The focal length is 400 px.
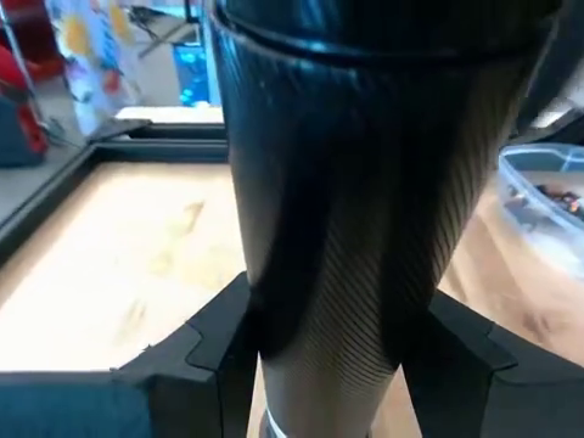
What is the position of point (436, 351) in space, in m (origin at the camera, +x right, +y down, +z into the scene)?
(0.028, 0.026, 0.077)

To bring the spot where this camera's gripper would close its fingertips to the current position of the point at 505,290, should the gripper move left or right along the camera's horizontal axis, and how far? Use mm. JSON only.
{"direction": "right", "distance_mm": 145}

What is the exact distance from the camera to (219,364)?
6.2cm

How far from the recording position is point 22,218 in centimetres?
33.6

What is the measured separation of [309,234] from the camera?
0.06 m

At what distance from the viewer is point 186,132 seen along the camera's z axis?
467 mm

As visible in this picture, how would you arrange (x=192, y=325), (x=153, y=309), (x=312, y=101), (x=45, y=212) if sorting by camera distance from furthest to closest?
(x=45, y=212) > (x=153, y=309) > (x=192, y=325) > (x=312, y=101)

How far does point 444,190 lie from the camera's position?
0.185 ft

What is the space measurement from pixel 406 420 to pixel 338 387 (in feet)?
0.48

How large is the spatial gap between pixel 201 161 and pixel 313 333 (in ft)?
1.28

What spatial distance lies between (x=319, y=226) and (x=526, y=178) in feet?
1.26

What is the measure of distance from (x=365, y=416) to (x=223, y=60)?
0.10 meters

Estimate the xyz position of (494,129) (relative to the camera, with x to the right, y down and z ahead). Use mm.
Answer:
(27, -12, 53)

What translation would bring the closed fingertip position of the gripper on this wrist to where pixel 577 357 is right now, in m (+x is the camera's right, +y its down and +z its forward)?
(0.166, 0.065, 0.131)

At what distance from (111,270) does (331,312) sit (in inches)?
10.82

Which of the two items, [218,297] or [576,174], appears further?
[576,174]

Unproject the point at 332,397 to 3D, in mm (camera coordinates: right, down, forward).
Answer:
(10, 42, 92)

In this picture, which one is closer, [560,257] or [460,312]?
[460,312]

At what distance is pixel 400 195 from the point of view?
0.181 feet

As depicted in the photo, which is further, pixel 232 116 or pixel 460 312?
pixel 460 312

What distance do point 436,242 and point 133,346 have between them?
0.772 feet

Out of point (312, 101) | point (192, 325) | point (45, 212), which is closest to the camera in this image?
point (312, 101)

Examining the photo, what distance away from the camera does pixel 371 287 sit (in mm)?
68

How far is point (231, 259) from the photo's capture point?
31.4 centimetres

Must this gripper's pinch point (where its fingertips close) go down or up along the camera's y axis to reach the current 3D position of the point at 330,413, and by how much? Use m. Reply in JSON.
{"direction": "down", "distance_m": 0.028}

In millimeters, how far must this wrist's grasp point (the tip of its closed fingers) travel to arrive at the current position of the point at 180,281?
209

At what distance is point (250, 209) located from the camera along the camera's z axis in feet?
0.22
